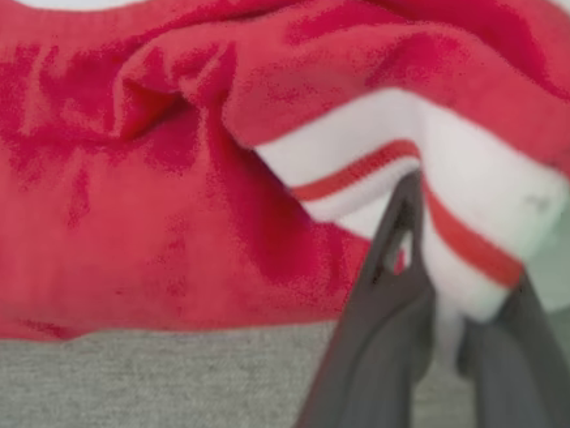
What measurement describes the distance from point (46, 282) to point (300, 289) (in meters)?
0.058

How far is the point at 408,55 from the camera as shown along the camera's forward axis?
0.289 ft

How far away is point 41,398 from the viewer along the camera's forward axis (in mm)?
193

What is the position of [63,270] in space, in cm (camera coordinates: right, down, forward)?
(-4.5, 1.1, 14.9)

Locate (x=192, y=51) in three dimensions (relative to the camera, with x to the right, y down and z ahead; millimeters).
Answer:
(-16, -29, 116)

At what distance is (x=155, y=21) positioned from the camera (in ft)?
0.411

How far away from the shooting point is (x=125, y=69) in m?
0.130

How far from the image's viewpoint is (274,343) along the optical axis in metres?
0.167

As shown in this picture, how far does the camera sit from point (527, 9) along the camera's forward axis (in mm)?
82

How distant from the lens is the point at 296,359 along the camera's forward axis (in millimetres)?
165

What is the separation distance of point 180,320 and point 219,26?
0.063m

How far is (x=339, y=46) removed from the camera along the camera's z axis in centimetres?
9.3

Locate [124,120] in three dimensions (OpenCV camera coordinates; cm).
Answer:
(-3.2, -2.0, 13.9)

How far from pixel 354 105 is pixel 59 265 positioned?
8.1 cm

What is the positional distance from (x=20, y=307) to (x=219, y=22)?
0.278 feet

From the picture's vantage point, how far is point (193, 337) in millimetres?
175
